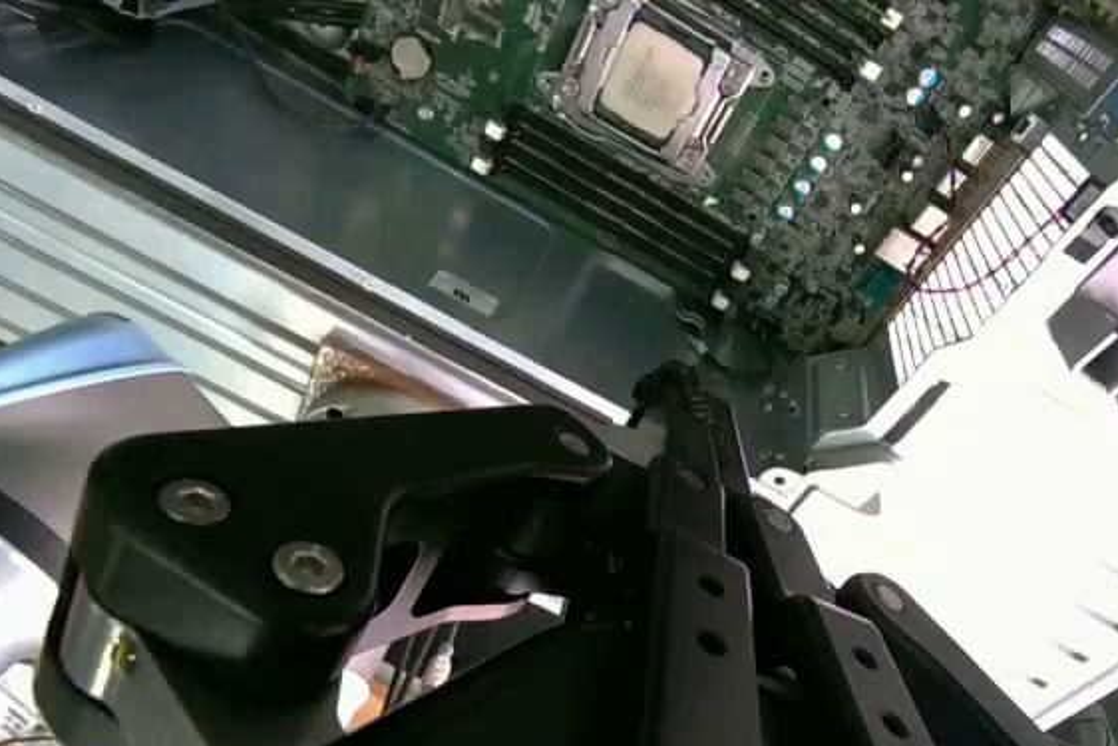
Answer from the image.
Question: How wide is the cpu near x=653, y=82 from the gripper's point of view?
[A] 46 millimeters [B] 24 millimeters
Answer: A

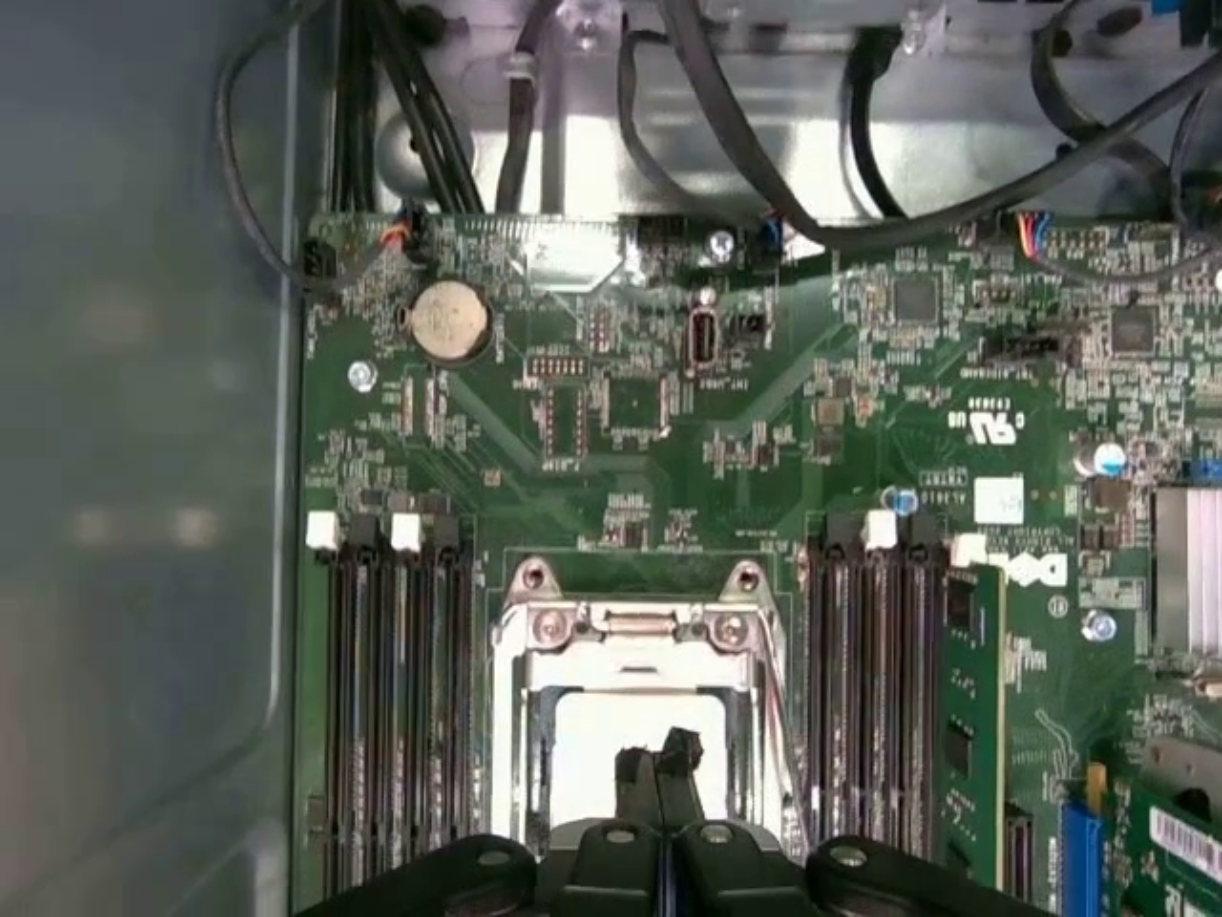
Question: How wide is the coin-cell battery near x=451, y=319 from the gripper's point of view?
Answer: 22 millimeters

